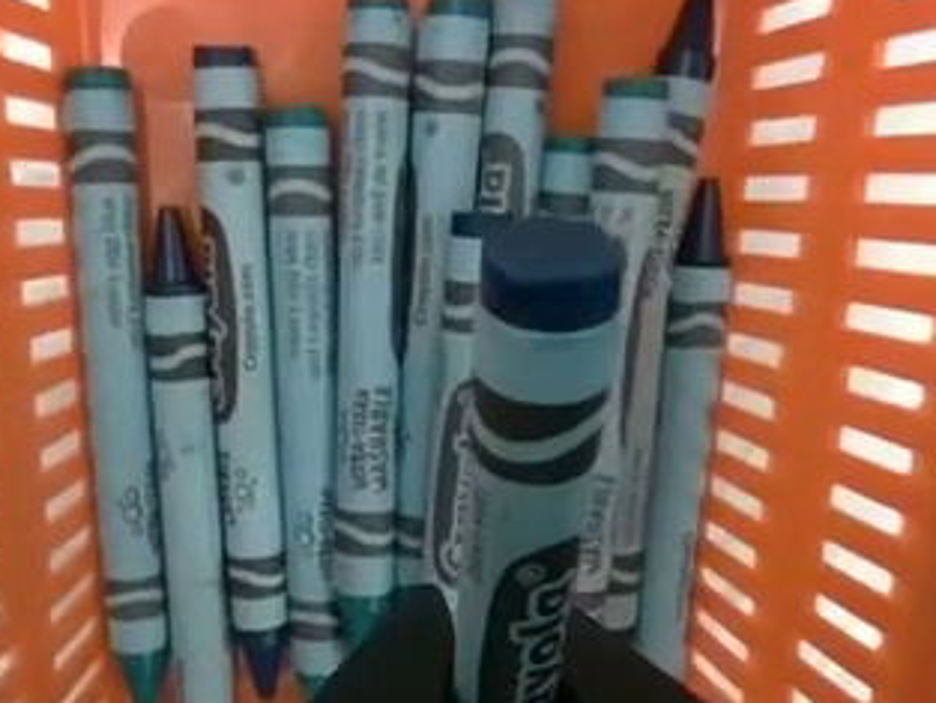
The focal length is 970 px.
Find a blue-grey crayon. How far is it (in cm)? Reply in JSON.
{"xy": [222, 61], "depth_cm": 11.5}
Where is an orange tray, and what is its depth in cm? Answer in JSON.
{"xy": [919, 31], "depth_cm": 9.4}
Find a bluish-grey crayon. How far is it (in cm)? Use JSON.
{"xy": [297, 127], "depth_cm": 11.7}
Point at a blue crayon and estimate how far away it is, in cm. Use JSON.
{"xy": [103, 136], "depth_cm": 11.6}
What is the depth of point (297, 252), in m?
0.12
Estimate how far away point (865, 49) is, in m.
0.10
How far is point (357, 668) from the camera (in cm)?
8.4
